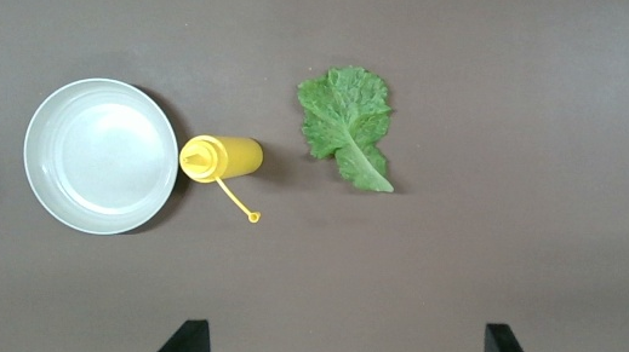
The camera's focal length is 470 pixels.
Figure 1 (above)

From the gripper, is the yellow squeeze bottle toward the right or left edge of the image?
left

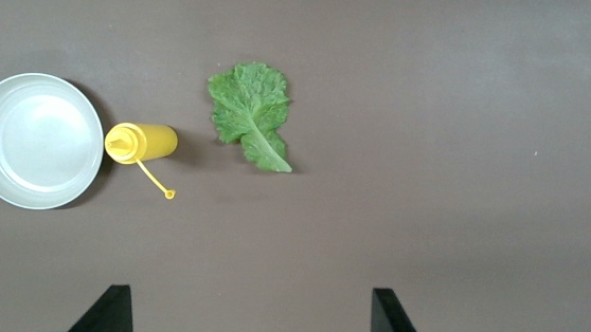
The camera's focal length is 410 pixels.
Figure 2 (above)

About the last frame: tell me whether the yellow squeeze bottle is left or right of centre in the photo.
left

